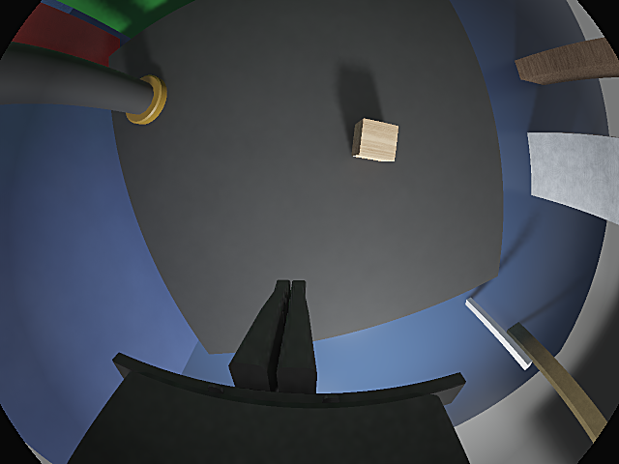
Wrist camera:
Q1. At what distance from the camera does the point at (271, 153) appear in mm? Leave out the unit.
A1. 309

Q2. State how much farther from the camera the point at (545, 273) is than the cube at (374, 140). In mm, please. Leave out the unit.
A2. 931

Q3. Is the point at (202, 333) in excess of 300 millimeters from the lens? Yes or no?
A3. Yes

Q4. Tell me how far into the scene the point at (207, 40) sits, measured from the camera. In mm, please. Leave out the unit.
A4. 242

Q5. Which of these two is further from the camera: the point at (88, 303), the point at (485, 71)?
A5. point at (485, 71)

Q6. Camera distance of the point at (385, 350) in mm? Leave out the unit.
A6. 1283

